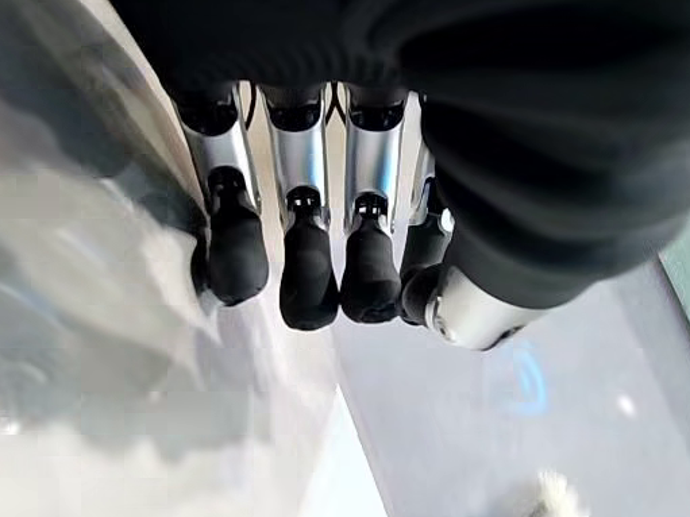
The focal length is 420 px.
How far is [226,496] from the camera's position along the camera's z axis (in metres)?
0.128

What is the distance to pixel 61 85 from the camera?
0.091m

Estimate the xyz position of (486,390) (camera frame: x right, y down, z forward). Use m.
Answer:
(0.129, 0.121, 0.382)

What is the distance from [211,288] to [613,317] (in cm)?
40.3

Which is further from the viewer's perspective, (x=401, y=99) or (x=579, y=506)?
(x=579, y=506)

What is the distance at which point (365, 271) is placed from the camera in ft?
0.403

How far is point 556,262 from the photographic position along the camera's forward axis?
0.068 meters

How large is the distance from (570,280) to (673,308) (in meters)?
0.435

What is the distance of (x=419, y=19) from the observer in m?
0.048

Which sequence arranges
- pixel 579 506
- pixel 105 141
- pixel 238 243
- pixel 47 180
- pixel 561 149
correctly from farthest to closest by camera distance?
pixel 579 506, pixel 238 243, pixel 105 141, pixel 47 180, pixel 561 149

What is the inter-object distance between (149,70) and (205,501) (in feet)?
0.412

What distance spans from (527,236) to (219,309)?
0.103 m

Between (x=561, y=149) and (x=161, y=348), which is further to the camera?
(x=161, y=348)

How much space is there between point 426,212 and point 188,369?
0.298 ft

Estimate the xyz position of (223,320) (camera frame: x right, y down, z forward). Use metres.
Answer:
(-0.043, 0.022, 0.147)

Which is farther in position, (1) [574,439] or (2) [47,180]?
(1) [574,439]

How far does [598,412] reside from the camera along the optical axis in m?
0.383

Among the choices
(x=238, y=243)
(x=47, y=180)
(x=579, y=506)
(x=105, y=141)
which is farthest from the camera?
(x=579, y=506)

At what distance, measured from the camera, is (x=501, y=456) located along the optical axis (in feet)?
1.224

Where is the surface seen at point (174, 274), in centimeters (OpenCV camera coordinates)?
(-4.5, 0.4, 11.1)

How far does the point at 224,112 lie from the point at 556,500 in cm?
40.1

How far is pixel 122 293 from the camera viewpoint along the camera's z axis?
0.299ft

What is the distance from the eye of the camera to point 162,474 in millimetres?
97
